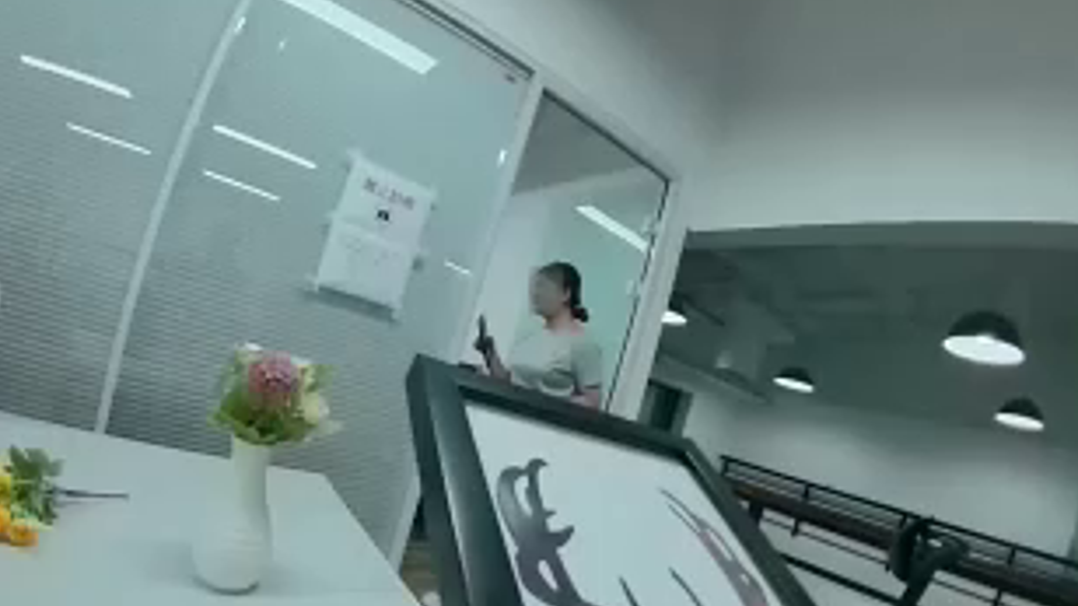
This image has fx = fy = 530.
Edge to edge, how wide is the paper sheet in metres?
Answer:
0.35 meters.
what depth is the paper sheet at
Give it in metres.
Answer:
1.84 meters.
